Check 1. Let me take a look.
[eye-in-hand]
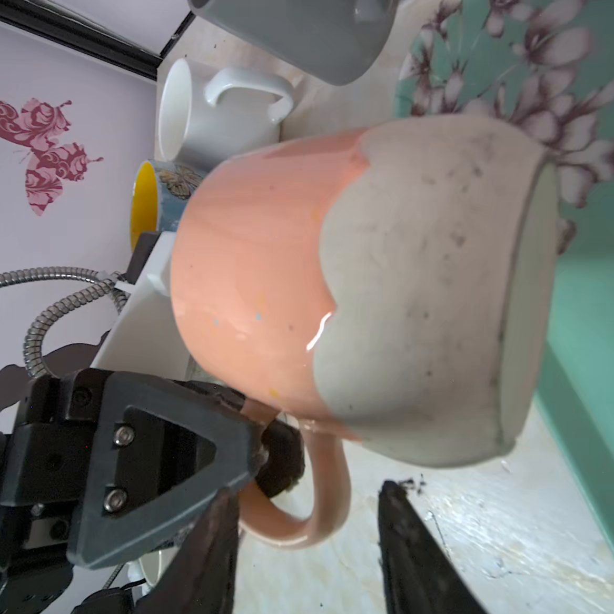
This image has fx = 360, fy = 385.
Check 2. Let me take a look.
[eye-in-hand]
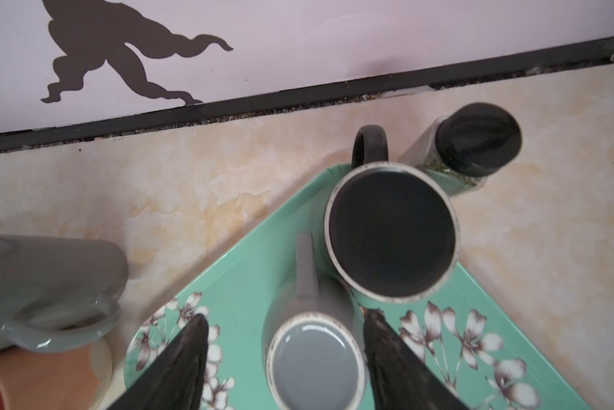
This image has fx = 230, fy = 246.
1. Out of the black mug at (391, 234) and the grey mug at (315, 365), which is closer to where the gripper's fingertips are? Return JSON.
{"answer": "grey mug"}
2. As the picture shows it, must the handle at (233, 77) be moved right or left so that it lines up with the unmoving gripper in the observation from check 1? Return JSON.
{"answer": "right"}
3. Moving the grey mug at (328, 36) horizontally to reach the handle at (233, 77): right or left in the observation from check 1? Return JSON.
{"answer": "left"}
